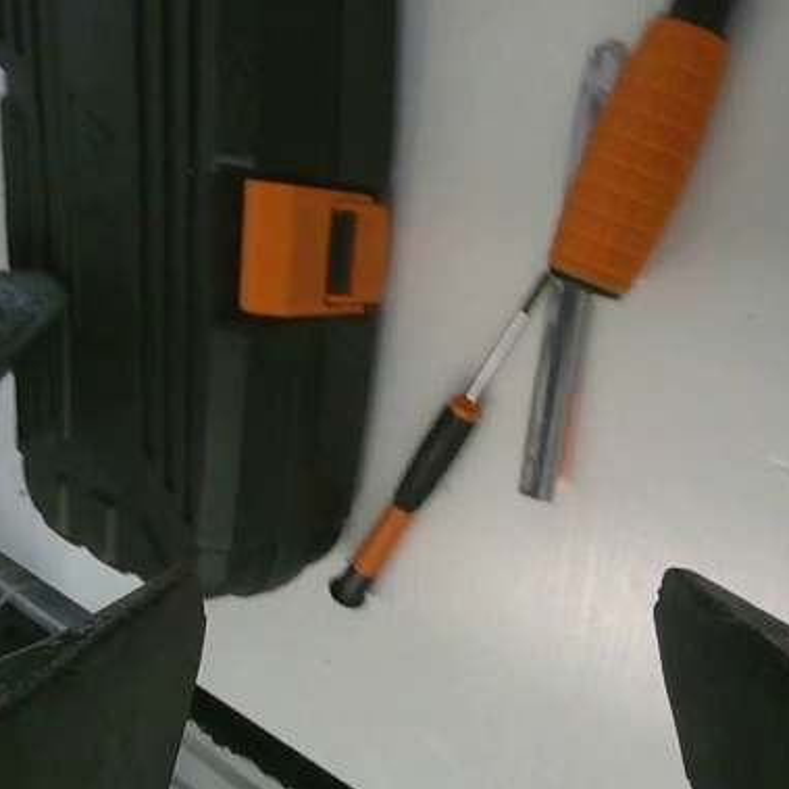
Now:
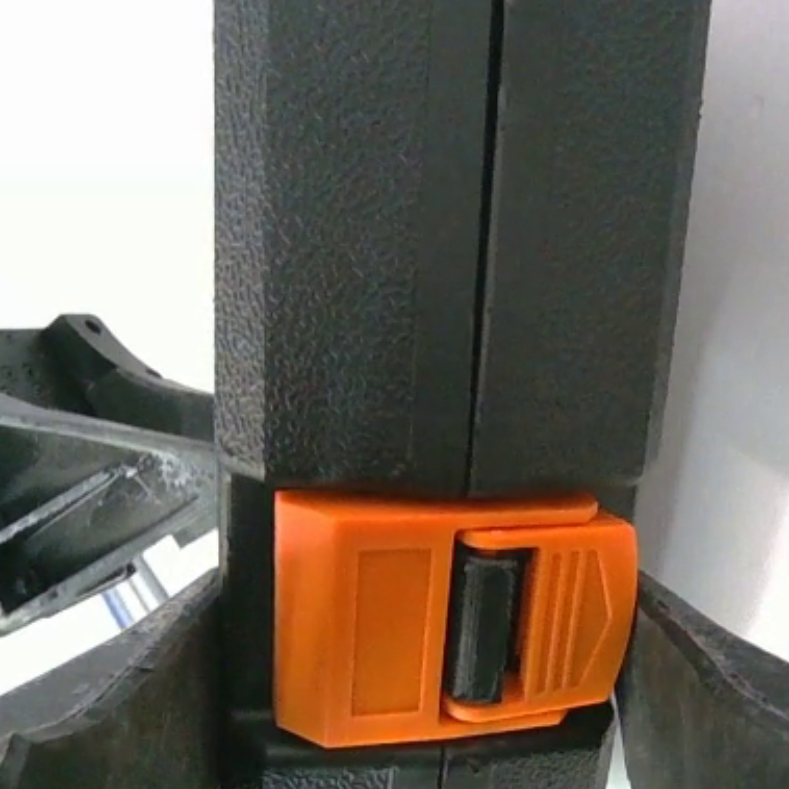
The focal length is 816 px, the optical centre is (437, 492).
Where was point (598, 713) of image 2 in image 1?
moved
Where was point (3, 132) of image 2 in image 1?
out of view
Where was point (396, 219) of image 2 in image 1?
out of view
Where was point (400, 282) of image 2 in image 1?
out of view
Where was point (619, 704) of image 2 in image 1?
on the gripper
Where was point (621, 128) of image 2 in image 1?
out of view
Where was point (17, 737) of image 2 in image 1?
on the gripper
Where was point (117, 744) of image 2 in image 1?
on the gripper
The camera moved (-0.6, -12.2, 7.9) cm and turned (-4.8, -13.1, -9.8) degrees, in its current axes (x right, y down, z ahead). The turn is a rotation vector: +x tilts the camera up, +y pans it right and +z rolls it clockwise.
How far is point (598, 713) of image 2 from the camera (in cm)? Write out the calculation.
Match in image 1: it moved, so can't triangulate
Depth ≈ 12.8 cm
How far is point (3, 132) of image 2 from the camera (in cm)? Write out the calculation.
Match in image 1: out of view, so can't triangulate
Depth ≈ 53.6 cm
